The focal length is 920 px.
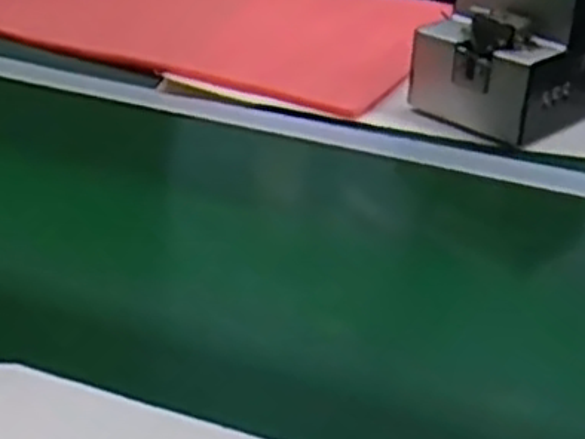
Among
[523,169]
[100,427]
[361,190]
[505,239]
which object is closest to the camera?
[100,427]

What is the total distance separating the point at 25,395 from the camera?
0.464 metres

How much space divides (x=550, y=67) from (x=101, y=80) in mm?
415

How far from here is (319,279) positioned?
64.10 inches

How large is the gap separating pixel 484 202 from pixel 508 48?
28.2 cm

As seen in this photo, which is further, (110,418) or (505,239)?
(505,239)

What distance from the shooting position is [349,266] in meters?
1.587

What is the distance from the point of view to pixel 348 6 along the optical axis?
3.628 ft

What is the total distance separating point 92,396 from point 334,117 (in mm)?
439

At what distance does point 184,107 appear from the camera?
34.55 inches

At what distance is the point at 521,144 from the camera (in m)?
0.801

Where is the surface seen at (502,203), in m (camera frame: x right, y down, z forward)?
(0.239, -0.018, 1.049)

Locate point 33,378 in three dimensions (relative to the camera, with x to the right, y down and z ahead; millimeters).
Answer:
(-136, 84, 475)

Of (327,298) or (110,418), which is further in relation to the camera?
(327,298)

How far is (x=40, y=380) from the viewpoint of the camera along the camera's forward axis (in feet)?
1.554

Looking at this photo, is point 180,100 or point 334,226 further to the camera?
point 334,226

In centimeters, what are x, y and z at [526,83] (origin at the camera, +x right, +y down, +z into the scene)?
(19.7, -11.5, 78.0)

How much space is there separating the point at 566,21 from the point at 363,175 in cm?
73.1

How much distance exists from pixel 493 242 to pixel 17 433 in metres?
0.733

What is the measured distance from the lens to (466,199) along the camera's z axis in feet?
3.395

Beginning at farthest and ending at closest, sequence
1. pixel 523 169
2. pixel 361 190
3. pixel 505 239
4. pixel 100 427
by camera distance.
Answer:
pixel 361 190 > pixel 505 239 > pixel 523 169 > pixel 100 427

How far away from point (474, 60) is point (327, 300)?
2.877 ft

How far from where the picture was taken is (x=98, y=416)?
45.3 centimetres
